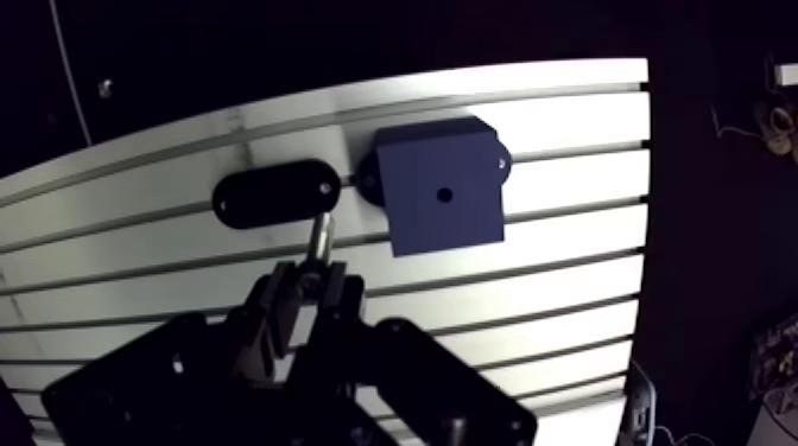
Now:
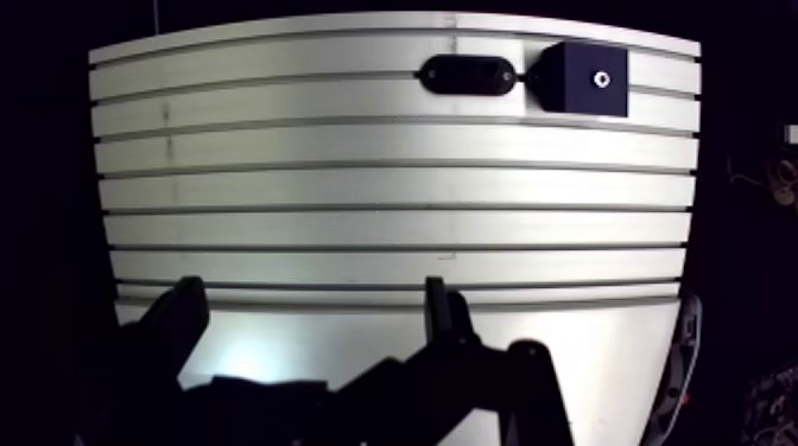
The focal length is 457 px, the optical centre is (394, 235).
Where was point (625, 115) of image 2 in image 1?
[501, 236]
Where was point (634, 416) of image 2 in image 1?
out of view
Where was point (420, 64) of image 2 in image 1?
[211, 191]
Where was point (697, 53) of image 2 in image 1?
[643, 78]
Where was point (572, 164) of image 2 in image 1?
[450, 278]
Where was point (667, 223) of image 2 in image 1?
[606, 317]
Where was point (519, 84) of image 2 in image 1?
[348, 191]
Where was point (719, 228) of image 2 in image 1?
[709, 187]
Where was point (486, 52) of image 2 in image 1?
[293, 155]
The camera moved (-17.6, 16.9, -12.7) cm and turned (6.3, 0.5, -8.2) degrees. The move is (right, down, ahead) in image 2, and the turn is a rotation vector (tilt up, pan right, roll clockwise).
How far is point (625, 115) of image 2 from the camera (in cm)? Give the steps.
Same point in image 1: (501, 236)
Lens distortion: too large to triangulate
Estimated depth ~ 41.8 cm
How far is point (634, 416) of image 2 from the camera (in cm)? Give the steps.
Same point in image 1: out of view, so can't triangulate
Estimated depth ~ 59.6 cm
